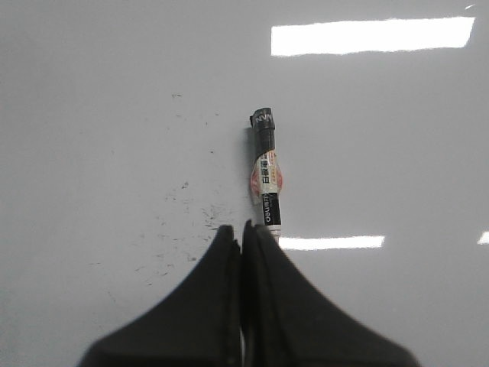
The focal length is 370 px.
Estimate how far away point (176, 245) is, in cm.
33.8
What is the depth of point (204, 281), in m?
0.08
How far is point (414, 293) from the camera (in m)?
0.33
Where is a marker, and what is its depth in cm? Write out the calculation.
Position in the image: (265, 181)
Edges: (251, 175), (281, 175)
Size in pixels = 281 - 251 = 30 px
True size ≈ 2.7 cm
Depth = focal length · true size / size in pixels = 370 · 2.7 / 30 = 33.3 cm
